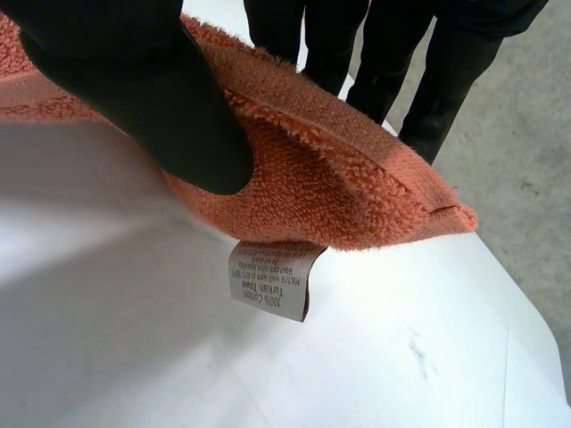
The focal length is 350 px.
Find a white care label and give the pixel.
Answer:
[272,279]

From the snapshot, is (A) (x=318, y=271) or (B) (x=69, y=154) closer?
(B) (x=69, y=154)

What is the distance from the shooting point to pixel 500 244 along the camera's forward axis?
0.60 meters

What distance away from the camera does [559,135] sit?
1.679ft

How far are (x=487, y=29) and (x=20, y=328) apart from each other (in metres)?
0.20

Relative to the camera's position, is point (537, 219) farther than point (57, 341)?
Yes

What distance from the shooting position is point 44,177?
0.18 m

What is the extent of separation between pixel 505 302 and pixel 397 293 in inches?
11.10

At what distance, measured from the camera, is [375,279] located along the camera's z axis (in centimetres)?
32.6

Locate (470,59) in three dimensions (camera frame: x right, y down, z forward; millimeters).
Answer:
(60, -48, 110)

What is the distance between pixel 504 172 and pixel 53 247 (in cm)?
61.9

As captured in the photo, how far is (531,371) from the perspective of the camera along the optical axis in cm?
43.3

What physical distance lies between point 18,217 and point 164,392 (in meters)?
0.11

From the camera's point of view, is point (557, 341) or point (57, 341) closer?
point (57, 341)

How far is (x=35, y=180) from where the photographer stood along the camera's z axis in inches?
6.85

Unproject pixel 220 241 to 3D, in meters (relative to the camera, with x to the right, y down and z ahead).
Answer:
(-0.040, 0.020, 0.232)

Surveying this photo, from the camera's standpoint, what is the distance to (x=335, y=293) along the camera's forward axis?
278mm

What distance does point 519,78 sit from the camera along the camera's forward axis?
20.37 inches
